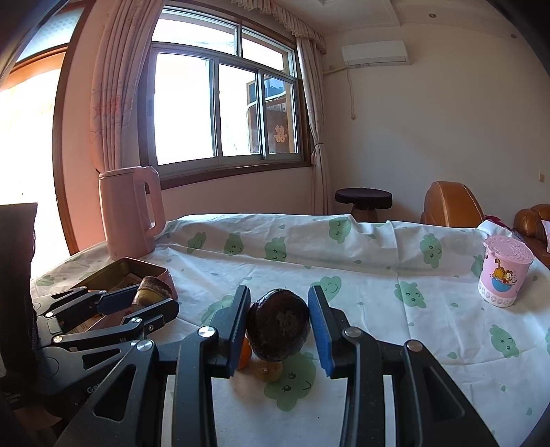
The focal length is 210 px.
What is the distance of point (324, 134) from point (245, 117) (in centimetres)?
98.9

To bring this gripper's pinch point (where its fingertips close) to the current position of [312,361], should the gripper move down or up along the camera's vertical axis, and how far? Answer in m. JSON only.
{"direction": "down", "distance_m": 0.085}

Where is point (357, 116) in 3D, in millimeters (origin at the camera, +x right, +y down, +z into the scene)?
(945, -1416, 2057)

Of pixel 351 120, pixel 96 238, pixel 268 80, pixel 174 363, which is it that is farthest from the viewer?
pixel 351 120

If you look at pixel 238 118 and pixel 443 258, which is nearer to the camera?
pixel 443 258

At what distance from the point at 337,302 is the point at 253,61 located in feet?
6.82

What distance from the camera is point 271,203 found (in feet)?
6.32

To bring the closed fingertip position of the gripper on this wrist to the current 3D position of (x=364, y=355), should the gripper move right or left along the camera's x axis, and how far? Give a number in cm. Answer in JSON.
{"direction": "right", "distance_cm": 2.9}

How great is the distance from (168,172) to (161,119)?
1.216 feet

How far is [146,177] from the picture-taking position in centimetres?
39.3

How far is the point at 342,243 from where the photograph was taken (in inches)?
14.10

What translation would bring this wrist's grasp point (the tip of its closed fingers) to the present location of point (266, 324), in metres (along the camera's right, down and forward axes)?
(-0.006, 0.006, -0.032)

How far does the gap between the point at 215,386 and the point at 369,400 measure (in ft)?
0.55

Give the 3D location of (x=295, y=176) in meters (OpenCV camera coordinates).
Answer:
(0.195, -0.632, 2.142)

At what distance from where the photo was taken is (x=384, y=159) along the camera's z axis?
205.8 cm

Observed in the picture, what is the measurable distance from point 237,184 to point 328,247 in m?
1.35

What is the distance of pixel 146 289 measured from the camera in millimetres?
149

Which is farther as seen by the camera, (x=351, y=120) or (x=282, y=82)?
(x=351, y=120)

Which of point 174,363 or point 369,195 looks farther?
point 369,195

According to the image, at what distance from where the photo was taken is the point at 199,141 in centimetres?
135.5

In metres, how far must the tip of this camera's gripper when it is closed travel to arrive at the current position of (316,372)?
0.10

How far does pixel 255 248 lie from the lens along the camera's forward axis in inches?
16.12

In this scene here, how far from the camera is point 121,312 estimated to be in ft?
0.54

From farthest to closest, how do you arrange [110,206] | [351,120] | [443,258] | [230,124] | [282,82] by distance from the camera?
[351,120] → [282,82] → [230,124] → [110,206] → [443,258]

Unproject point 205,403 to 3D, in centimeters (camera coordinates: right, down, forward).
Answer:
(-2.0, 4.6, 4.3)

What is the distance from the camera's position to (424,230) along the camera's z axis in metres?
0.32

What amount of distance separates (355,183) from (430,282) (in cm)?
231.1
